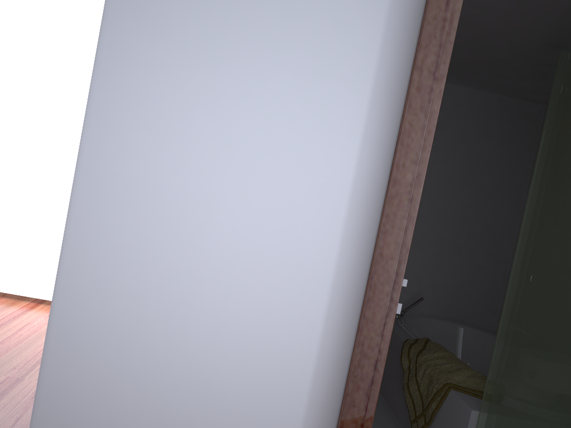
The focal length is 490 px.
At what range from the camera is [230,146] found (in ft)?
3.88

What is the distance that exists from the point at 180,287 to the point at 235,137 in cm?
39

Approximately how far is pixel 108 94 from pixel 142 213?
0.29 metres

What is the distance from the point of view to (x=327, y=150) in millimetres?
1203

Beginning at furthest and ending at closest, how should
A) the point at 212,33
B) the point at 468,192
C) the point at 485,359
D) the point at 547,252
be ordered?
the point at 468,192
the point at 485,359
the point at 547,252
the point at 212,33

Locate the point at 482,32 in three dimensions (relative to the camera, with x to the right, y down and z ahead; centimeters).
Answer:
(109, -101, 274)

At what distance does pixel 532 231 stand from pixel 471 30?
126 cm

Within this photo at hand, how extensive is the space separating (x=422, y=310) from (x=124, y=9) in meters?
3.46

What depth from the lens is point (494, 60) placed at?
3157mm

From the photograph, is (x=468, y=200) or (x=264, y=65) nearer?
(x=264, y=65)

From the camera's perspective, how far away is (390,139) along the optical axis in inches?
47.7

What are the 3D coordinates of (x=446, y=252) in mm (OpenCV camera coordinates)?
(1297, 308, 3986)

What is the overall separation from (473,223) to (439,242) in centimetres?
32

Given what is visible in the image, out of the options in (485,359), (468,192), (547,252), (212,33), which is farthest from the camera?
(468,192)

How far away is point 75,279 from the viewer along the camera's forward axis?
46.3 inches

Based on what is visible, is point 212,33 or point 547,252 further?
point 547,252

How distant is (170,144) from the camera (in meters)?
1.17

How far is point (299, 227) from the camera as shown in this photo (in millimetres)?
1210

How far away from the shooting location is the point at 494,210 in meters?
3.99

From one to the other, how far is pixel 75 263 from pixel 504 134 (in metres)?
3.66

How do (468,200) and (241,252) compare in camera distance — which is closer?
(241,252)

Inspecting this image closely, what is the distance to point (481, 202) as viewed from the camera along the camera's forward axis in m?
3.98

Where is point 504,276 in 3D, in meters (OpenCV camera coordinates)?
(1.79, 0.51, 4.04)
